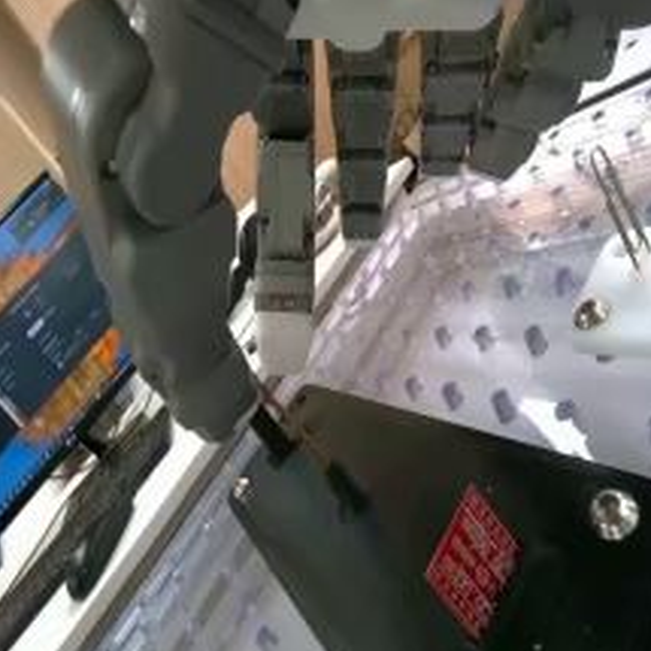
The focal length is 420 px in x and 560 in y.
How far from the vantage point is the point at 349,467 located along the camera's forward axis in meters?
0.167

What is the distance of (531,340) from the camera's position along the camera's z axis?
0.504 feet

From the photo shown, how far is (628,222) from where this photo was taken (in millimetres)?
154

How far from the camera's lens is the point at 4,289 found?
0.792 m

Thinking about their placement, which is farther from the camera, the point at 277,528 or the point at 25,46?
the point at 25,46

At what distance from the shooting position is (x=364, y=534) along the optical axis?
138 millimetres

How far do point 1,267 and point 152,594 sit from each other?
2.532 feet

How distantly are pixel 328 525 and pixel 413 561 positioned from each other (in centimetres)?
4.4

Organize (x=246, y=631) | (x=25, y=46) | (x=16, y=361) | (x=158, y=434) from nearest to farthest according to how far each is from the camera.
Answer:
(x=246, y=631), (x=158, y=434), (x=16, y=361), (x=25, y=46)

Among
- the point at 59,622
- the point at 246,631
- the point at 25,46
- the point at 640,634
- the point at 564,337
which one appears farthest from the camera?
the point at 25,46

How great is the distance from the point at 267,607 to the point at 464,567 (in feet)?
0.354

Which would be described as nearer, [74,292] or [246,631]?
[246,631]

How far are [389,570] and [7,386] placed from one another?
0.912 m

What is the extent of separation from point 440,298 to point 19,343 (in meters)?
0.864

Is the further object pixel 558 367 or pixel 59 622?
pixel 59 622

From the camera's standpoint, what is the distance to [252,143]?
98.70 inches

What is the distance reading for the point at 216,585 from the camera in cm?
20.9

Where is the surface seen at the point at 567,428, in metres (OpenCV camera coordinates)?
(0.072, 0.023, 0.121)

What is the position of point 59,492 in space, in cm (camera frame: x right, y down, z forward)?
(-67.2, 31.7, 105.1)

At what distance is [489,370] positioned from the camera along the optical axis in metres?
0.160

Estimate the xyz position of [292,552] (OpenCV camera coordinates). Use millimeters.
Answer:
(-13, 66, 160)

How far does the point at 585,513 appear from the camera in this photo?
0.305 ft

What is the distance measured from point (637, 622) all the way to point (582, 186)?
159 mm
